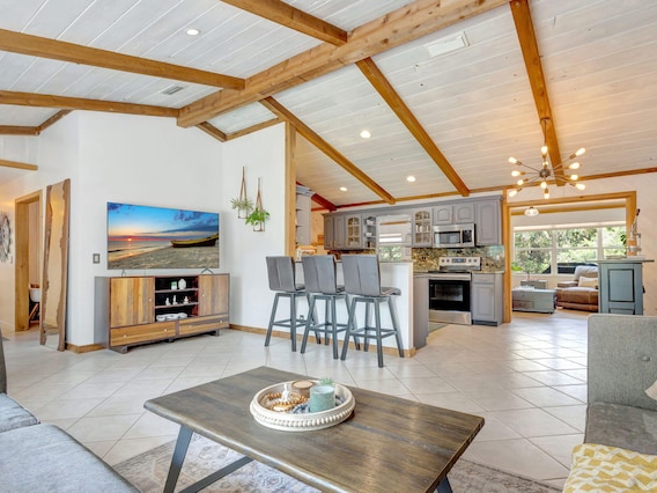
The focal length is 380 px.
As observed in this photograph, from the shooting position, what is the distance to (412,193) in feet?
24.2

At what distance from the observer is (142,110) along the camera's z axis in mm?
5044

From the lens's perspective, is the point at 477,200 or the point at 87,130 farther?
the point at 477,200

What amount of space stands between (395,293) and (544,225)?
25.7ft

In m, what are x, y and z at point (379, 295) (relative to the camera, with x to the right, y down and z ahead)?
(0.53, 0.51, 3.90)

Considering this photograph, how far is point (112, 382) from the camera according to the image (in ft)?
11.2

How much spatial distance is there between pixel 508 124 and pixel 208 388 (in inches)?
186

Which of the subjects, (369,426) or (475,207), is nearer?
(369,426)

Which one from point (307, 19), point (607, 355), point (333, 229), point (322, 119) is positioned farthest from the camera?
point (333, 229)

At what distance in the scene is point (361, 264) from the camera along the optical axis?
3953mm

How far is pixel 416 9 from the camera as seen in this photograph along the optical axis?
10.6ft

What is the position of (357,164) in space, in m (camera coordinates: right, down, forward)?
(0.52, -1.41, 6.59)

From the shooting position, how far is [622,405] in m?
1.67

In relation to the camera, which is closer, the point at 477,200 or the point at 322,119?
the point at 322,119

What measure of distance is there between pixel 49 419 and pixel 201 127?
438cm

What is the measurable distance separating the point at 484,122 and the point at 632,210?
289 cm

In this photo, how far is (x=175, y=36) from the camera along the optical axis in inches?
133

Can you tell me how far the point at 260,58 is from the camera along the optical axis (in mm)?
4033

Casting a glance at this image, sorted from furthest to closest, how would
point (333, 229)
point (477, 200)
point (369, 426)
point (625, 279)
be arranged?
point (333, 229), point (477, 200), point (625, 279), point (369, 426)

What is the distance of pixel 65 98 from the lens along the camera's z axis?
440 centimetres

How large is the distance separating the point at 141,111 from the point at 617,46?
536 centimetres

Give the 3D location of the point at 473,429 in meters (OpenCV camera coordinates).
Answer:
(0.53, 0.67, 1.37)

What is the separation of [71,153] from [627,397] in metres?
5.76
